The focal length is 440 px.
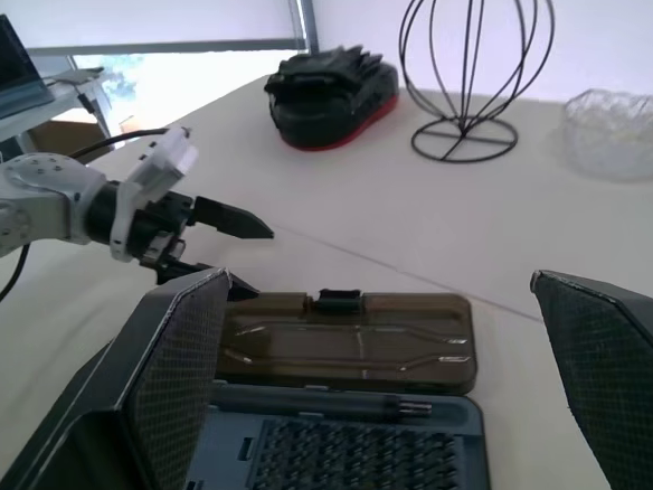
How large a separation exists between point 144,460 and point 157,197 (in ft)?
0.993

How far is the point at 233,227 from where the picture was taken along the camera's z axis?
415 mm

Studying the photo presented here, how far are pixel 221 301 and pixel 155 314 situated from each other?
0.090ft

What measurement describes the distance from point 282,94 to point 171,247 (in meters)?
0.352

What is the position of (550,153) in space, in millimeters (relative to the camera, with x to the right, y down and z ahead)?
(249, -101, 493)

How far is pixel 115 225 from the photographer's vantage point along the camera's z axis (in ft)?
1.062

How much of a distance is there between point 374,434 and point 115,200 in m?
0.249

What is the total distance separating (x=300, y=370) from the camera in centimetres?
30.9

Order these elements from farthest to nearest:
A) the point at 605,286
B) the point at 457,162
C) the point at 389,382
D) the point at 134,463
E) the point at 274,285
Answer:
the point at 457,162, the point at 274,285, the point at 389,382, the point at 605,286, the point at 134,463

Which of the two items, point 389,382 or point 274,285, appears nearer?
point 389,382

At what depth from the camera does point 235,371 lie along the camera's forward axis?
317 mm

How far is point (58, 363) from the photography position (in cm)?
34.9

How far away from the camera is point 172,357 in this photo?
0.069 metres

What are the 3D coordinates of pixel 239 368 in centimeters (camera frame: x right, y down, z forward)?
(-6.3, 9.0, 31.9)

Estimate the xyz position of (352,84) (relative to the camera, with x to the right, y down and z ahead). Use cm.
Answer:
(3.6, -22.0, 60.7)

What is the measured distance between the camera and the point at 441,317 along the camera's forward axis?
326 mm

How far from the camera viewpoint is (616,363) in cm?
7.3

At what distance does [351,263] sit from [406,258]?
4.9cm

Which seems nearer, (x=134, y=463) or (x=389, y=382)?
(x=134, y=463)

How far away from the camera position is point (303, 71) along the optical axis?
0.608 m

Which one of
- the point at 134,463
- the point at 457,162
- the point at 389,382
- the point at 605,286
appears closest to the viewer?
the point at 134,463

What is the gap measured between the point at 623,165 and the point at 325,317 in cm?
34.3

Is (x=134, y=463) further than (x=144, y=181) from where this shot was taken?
No
